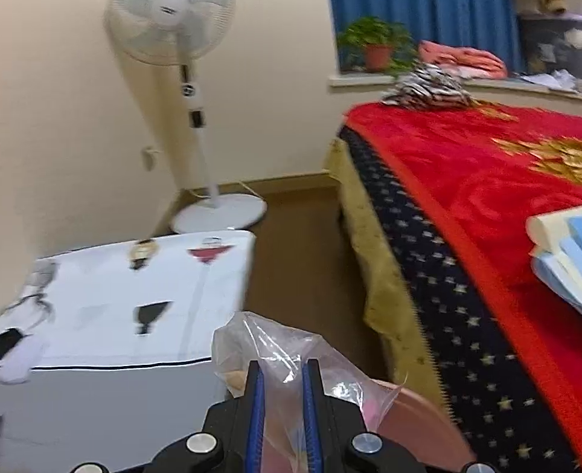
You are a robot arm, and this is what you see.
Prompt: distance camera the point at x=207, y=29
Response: about 1139 millimetres

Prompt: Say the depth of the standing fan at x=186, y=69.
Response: about 1244 millimetres

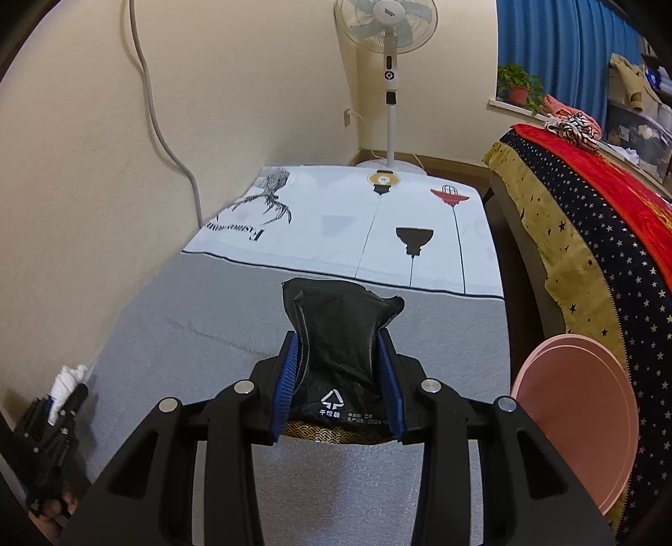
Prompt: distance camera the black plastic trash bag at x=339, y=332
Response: about 120 millimetres

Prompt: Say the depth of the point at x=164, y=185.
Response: about 317 millimetres

